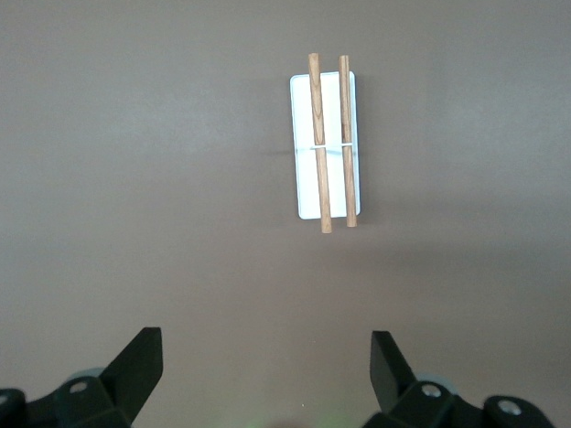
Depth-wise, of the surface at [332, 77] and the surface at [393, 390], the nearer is the surface at [393, 390].
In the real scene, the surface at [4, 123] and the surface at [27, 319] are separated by 37 cm, point to point.
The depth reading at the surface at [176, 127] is 61 cm.
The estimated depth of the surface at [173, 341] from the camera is 68 cm.
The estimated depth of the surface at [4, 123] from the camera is 62 cm.
